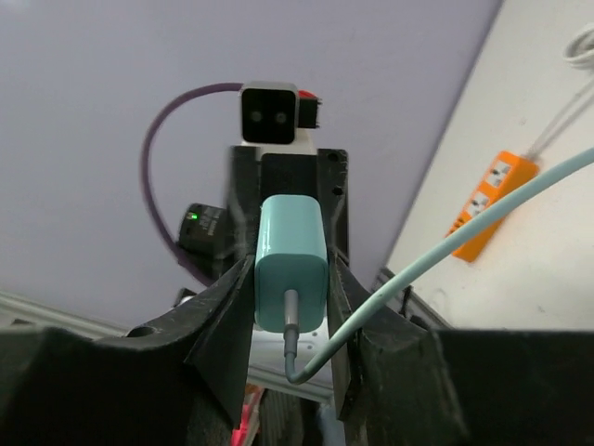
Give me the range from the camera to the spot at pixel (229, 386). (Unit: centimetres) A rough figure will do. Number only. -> 10
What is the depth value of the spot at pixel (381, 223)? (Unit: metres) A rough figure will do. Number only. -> 0.78
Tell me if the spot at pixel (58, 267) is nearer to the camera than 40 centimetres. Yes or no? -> No
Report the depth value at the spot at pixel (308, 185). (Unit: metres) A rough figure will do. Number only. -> 0.25
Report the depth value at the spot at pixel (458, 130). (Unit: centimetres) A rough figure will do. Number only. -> 70
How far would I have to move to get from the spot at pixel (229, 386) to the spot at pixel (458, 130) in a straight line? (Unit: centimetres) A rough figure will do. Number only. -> 71
